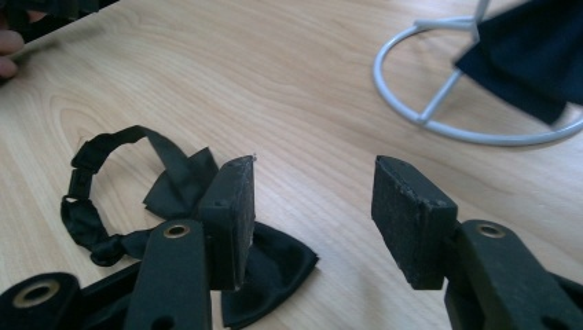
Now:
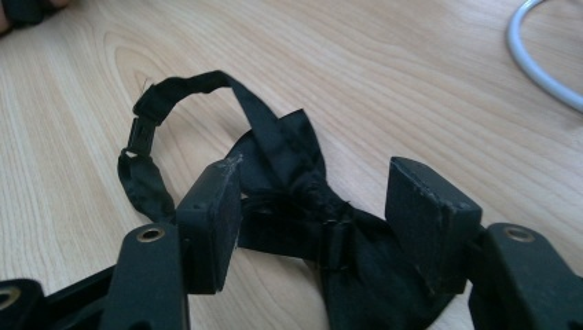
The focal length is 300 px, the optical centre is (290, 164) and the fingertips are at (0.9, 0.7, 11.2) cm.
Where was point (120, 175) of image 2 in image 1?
[62, 218]
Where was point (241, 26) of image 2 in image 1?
[169, 81]
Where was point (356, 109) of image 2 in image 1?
[256, 140]
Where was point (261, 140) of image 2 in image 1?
[173, 177]
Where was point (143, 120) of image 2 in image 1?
[81, 170]
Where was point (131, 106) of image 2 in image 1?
[70, 160]
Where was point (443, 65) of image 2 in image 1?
[325, 97]
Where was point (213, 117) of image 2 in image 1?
[144, 160]
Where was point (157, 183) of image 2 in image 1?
[94, 220]
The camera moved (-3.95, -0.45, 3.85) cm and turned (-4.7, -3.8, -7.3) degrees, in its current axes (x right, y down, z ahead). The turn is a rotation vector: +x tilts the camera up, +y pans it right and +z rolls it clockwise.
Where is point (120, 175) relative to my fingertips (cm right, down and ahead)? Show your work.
In image 1: (62, 218)
Lens distortion: small
Without the rotation = (62, 218) rotated by (4.7, 3.8, 7.3) degrees = (90, 165)
Parallax in x = 90 - 120 = -30 px
Pixels from centre = 90 - 290 = -200 px
Depth = (focal length * move right - pixels from centre * move ahead) / parallax = (300 * (-3.95) - (-200) * 3.85) / (-30) = (-1185 - (-770)) / (-30) = -415 / (-30) = 13.8 cm
Right of the camera = (x - centre x) * depth / focal length = (120 - 290) * 13.8 / 300 = -7.8 cm
Down from the camera = (y - centre y) * depth / focal length = (175 - 164) * 13.8 / 300 = 0.5 cm
From the fingertips = (right, down, depth) - fingertips = (-7.8, 0.5, 13.8) - (0.9, 0.7, 11.2) = (-8.7, -0.2, 2.6) cm
If I closed now, would that point be between the fingertips? no
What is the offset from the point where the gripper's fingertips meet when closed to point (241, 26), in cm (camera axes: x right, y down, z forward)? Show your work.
In image 1: (169, 81)
Lens distortion: small
Without the rotation = (169, 81) rotated by (4.7, 3.8, 7.3) degrees = (201, 42)
Parallax in x = 201 - 241 = -40 px
Pixels from centre = 201 - 290 = -89 px
Depth = (focal length * move right - pixels from centre * move ahead) / parallax = (300 * (-3.95) - (-89) * 3.85) / (-40) = (-1185 - (-342.65)) / (-40) = -842.35 / (-40) = 21.1 cm
Right of the camera = (x - centre x) * depth / focal length = (241 - 290) * 21.1 / 300 = -3.4 cm
Down from the camera = (y - centre y) * depth / focal length = (26 - 164) * 21.1 / 300 = -9.7 cm
From the fingertips = (right, down, depth) - fingertips = (-3.4, -9.7, 21.1) - (0.9, 0.7, 11.2) = (-4.3, -10.4, 9.9) cm
If I closed now, would that point be between the fingertips? no
